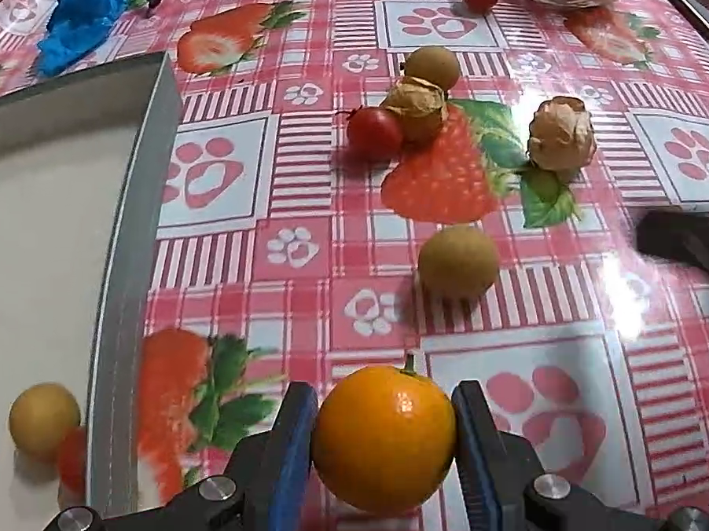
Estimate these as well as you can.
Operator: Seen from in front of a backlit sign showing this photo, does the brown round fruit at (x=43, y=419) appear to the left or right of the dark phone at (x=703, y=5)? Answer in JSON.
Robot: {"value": "left"}
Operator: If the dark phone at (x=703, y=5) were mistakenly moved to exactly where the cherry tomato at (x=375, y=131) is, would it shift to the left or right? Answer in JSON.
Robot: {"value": "left"}
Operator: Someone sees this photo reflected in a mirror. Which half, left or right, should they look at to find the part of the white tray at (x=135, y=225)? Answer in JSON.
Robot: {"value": "right"}
